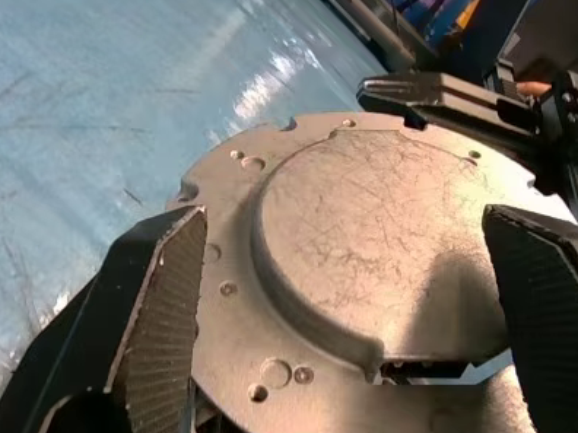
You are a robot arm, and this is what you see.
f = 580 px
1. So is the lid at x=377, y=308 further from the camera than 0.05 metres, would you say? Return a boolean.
True
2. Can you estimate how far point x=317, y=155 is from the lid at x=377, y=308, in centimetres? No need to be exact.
4
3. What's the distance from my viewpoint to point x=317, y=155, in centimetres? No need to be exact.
13
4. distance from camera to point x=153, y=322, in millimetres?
74
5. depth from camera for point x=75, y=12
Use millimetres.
237
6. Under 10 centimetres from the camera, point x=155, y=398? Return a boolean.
True
